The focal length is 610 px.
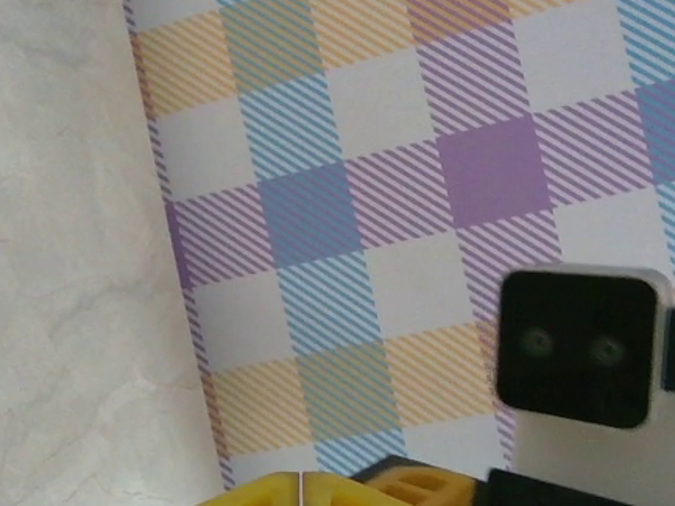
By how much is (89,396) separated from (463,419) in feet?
1.177

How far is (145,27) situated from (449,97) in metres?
0.311

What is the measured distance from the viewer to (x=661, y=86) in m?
0.561

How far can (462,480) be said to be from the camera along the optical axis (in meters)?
0.159

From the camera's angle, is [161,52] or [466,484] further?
[161,52]

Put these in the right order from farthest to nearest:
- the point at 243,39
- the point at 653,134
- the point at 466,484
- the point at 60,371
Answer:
the point at 243,39, the point at 653,134, the point at 60,371, the point at 466,484

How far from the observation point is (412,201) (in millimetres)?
588

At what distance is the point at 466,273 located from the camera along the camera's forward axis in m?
0.583

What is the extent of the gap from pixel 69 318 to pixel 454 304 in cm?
35.4

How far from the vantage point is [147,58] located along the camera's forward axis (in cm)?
61.5

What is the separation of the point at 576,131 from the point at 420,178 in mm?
144

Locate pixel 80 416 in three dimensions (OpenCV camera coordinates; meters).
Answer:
(-0.151, 0.096, 0.346)

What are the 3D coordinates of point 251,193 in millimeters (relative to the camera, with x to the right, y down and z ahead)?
(-85, -58, 605)

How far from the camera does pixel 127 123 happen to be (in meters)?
0.508

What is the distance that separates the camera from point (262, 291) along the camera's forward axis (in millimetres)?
605

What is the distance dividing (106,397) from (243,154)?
0.986 feet

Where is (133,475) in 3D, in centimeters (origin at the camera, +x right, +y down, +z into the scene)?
(-13.5, 14.8, 39.1)

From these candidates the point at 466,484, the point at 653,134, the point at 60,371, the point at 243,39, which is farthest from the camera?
the point at 243,39

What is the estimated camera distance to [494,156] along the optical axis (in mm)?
578

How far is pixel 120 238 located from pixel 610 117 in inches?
17.15

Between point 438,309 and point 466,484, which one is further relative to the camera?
point 438,309

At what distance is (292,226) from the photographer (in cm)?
60.1
